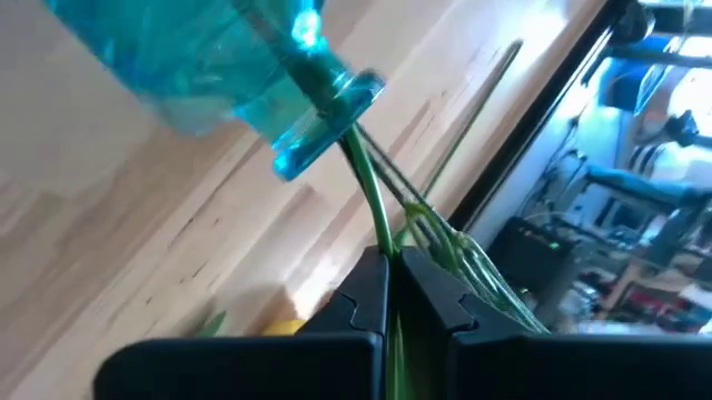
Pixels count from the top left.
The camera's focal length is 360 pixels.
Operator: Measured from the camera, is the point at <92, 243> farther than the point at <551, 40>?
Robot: Nope.
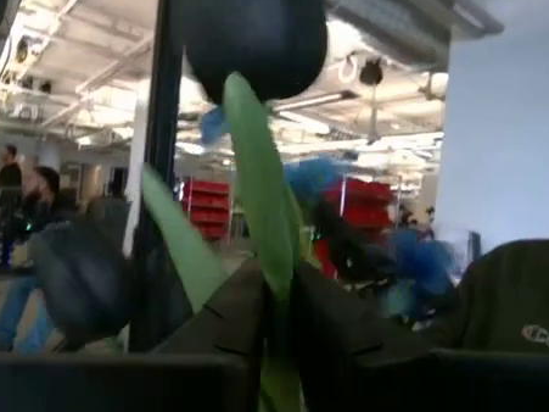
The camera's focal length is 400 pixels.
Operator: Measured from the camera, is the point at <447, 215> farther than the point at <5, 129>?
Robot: Nope.
